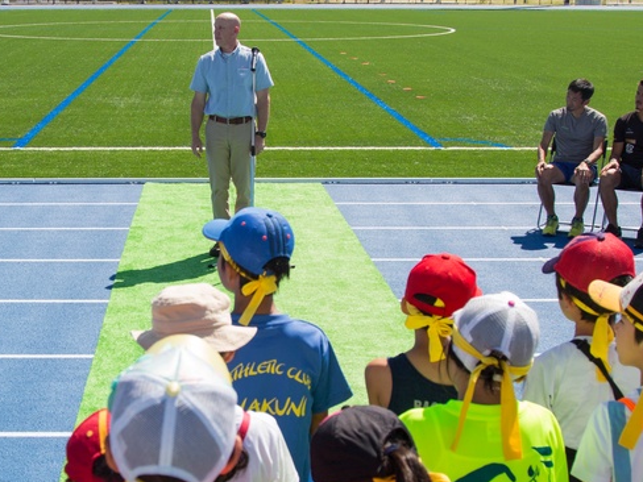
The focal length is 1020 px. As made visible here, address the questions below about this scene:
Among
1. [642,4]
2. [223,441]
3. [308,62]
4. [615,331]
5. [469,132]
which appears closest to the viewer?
[223,441]

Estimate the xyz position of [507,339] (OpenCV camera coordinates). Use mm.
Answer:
(580, 308, 3273)

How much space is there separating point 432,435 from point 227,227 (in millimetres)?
1453

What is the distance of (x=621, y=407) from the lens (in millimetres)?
3364

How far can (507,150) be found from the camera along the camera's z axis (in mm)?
15653

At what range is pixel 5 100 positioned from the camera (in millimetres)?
19429

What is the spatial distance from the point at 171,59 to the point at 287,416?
24.5m

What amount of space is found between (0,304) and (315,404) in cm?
522

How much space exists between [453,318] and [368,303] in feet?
15.2

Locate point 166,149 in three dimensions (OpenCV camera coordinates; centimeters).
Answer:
(-230, -136, 1502)

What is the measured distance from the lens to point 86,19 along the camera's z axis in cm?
4692

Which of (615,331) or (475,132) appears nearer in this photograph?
(615,331)

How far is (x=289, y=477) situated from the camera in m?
2.95

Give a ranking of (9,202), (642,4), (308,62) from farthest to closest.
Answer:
(642,4)
(308,62)
(9,202)

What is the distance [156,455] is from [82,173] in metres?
11.7

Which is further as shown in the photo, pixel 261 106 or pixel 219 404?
pixel 261 106

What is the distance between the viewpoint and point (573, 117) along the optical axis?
11.3m

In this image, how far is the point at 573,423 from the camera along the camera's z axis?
4.14 metres

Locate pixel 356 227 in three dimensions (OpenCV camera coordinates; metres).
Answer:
(0.36, -0.15, 10.92)

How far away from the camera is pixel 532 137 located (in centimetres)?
1683

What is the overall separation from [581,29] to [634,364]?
1596 inches

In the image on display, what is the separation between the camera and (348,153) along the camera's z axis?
1497 cm

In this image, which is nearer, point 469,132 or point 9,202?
point 9,202
